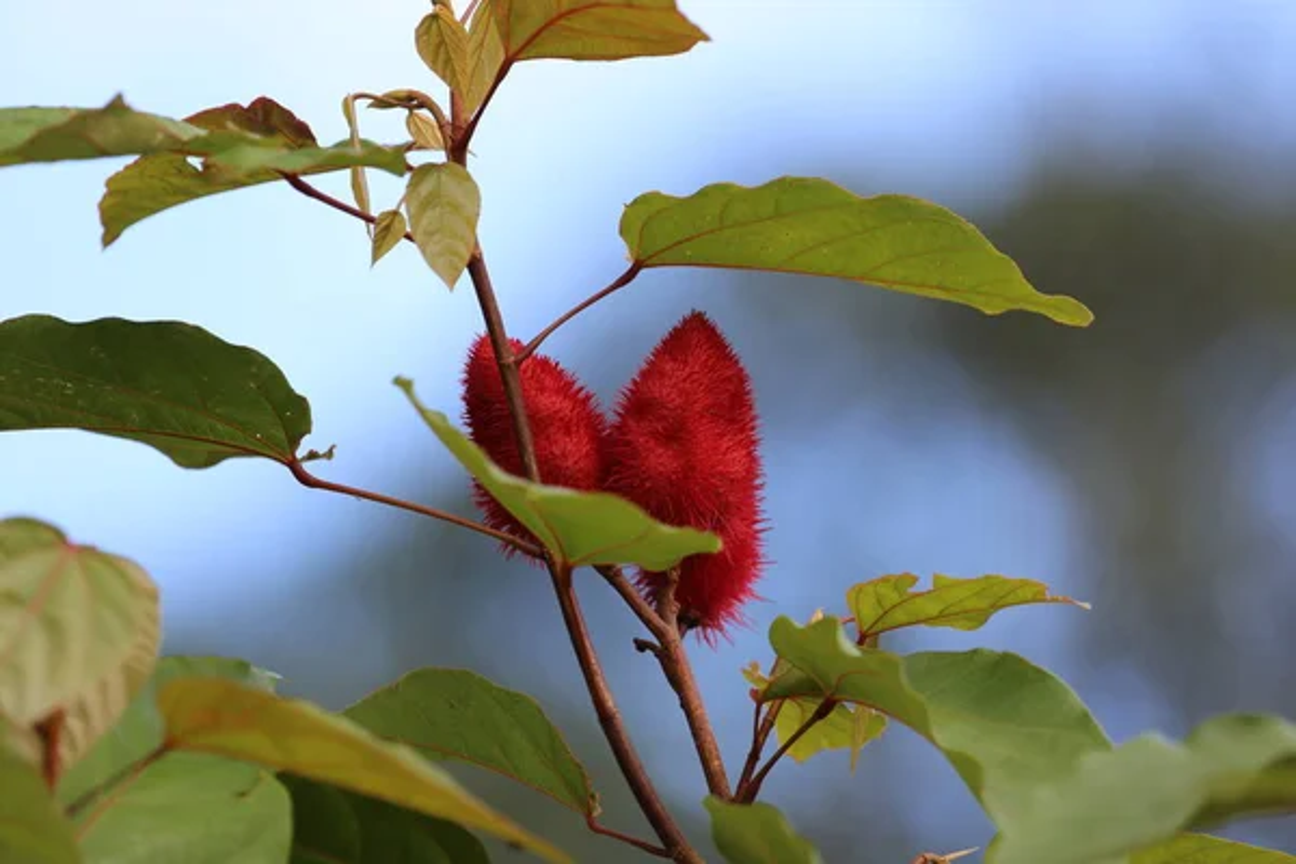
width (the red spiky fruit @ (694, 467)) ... 26 millimetres.
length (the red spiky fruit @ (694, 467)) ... 51 millimetres.
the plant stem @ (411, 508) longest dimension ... 45 millimetres.
